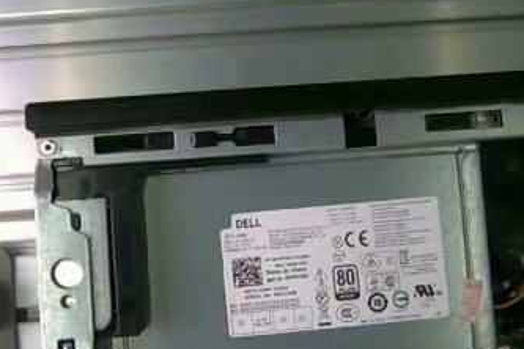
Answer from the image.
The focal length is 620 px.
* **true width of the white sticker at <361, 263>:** 4 cm
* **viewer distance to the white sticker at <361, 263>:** 22 cm
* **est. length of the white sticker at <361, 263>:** 8 cm
